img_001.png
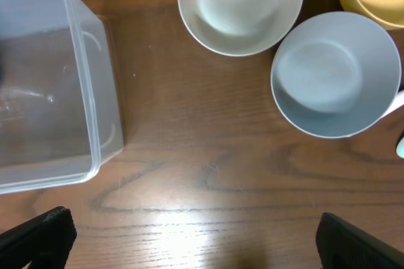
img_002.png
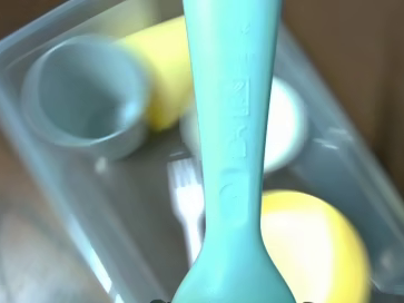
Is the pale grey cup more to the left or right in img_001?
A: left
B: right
B
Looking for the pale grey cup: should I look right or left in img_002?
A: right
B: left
B
